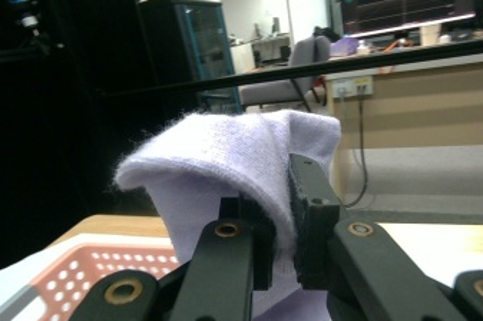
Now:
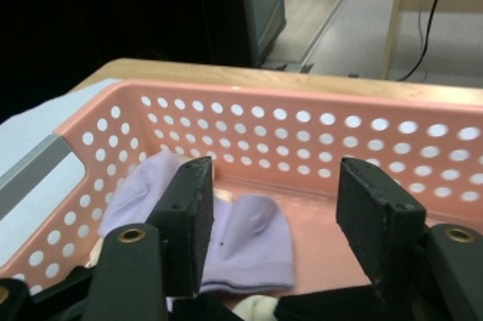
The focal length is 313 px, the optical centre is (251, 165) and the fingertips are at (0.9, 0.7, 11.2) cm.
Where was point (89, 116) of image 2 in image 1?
[54, 270]
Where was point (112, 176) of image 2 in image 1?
[66, 312]
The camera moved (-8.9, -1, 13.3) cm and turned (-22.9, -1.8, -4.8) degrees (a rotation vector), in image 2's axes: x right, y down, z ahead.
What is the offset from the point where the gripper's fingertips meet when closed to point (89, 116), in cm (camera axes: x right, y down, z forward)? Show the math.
Same point in image 1: (54, 270)
Lens distortion: small, but the parallax is too slight for a reliable depth
Depth ≈ 21.1 cm
Right of the camera = (x - centre x) × depth / focal length = (89 - 251) × 21.1 / 313 = -10.9 cm
Down from the camera = (y - centre y) × depth / focal length = (116 - 165) × 21.1 / 313 = -3.3 cm
From the fingertips = (right, down, depth) - fingertips = (-10.9, -3.3, 21.1) - (0.9, 0.7, 11.2) = (-11.8, -4.0, 9.9) cm
Between the fingers? no
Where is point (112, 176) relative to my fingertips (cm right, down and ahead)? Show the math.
Same point in image 1: (66, 312)
Lens distortion: small, but the parallax is too slight for a reliable depth
Depth ≈ 23.3 cm
Right of the camera = (x - centre x) × depth / focal length = (112 - 251) × 23.3 / 313 = -10.3 cm
Down from the camera = (y - centre y) × depth / focal length = (176 - 165) × 23.3 / 313 = 0.8 cm
From the fingertips = (right, down, depth) - fingertips = (-10.3, 0.8, 23.3) - (0.9, 0.7, 11.2) = (-11.2, 0.1, 12.1) cm
Between the fingers? no
